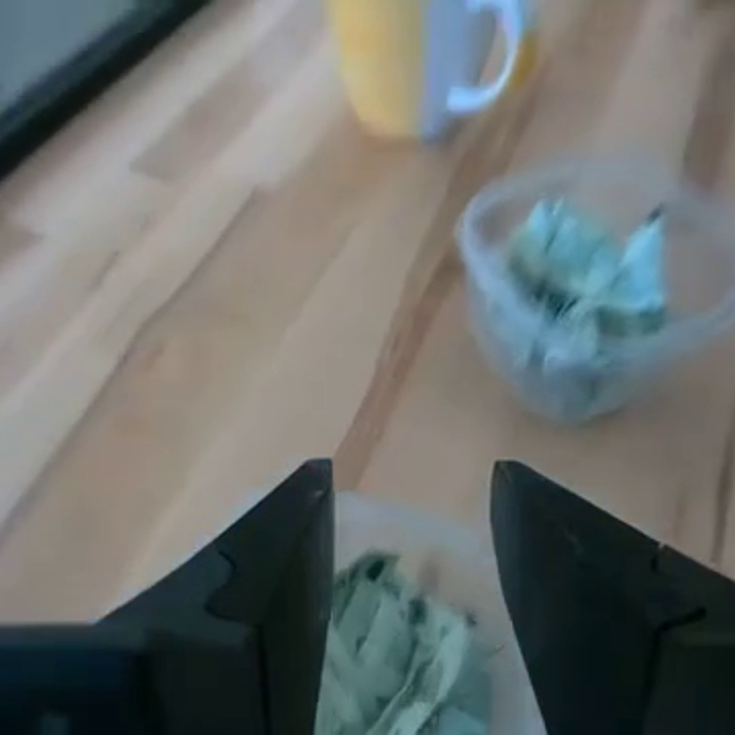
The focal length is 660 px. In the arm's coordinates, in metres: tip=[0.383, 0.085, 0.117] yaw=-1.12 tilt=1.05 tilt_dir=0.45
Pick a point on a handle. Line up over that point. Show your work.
Handle: pixel (521, 50)
Spot straight below the gripper: (395, 654)
Offset right in the image ≈ 0.058 m
Offset up in the image ≈ 0.224 m
Image right, in the arm's axes = (cos(yaw), sin(yaw)) = (cos(-1.12), sin(-1.12)) = (0.436, -0.900)
Image up, in the arm's axes = (-sin(yaw), cos(yaw)) = (0.900, 0.436)
Move = offset right × image right + offset up × image up = 0.058 × (0.436, -0.900) + 0.224 × (0.900, 0.436) = (0.227, 0.045) m
New position = tip + move = (0.383, 0.085) + (0.227, 0.045) = (0.610, 0.130) m
Length of the move = √(0.227² + 0.045²) = 0.231 m
Lined up already (within 0.02 m)? 0.231 ≥ 0.02, so no
